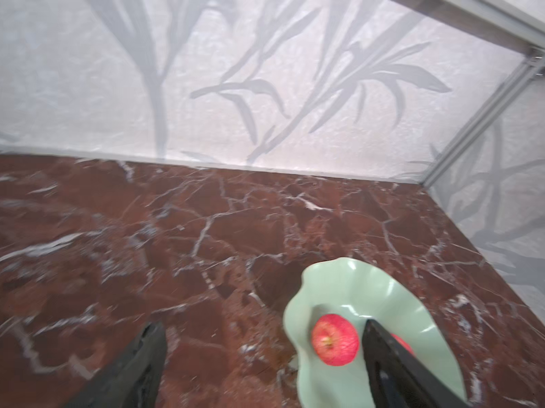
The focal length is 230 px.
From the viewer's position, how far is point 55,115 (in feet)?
1.298

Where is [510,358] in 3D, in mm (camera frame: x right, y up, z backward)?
(411, -250, -414)

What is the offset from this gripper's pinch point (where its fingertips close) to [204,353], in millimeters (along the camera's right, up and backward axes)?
(-80, -122, -187)

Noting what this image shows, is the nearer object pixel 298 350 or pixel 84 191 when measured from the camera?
pixel 298 350

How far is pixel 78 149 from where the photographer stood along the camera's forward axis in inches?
17.52

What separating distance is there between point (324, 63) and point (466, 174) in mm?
552

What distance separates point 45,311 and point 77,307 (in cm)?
3.2

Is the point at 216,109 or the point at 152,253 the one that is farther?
the point at 216,109

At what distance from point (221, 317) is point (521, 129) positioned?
805 millimetres

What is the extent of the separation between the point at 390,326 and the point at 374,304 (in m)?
0.036

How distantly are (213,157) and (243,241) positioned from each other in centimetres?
23.0

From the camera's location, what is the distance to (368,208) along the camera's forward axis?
1.903 feet

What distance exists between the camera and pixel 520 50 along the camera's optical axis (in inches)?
21.81

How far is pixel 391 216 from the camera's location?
584mm

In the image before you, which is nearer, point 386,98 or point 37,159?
point 37,159

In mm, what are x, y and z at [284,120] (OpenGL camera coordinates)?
(25, 177, -522)

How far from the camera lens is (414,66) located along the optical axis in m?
0.513

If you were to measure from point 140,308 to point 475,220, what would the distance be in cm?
84.4

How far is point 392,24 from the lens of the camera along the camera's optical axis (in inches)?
17.44

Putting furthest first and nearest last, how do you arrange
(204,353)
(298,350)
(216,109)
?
(216,109)
(204,353)
(298,350)

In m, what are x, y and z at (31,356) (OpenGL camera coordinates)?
(-0.254, -0.151, -0.232)

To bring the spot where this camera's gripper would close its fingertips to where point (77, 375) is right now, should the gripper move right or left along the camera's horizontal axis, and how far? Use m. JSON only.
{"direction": "left", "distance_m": 0.201}

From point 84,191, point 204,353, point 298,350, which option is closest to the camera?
point 298,350

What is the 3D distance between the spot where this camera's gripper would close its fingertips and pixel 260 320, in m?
0.256

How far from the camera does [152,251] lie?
343 millimetres

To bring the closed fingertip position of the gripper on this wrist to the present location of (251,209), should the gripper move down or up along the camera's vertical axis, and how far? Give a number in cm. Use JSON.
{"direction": "up", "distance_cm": 4.1}

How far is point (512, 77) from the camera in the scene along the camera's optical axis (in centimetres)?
58.8
